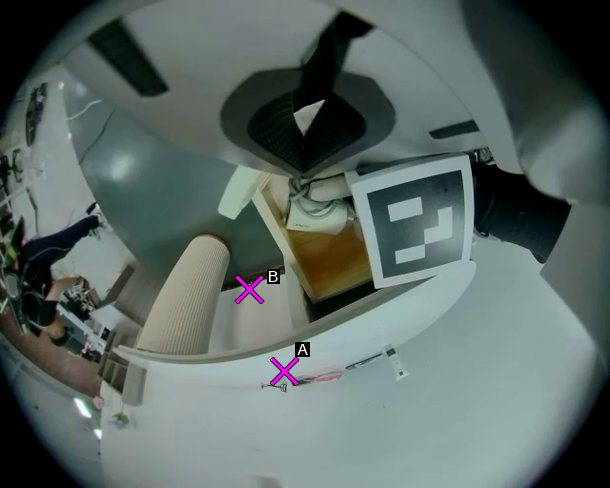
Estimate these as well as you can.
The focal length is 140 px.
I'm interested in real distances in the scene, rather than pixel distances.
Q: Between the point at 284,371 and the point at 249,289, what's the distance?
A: 0.757m.
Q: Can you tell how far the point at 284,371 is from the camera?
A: 0.266m.
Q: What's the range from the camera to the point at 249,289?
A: 0.949m.
